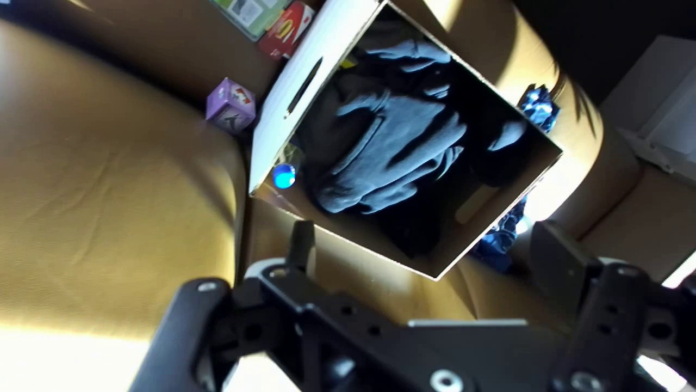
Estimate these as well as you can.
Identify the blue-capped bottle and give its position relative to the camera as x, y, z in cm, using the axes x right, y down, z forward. [-10.0, -3.2, 59.7]
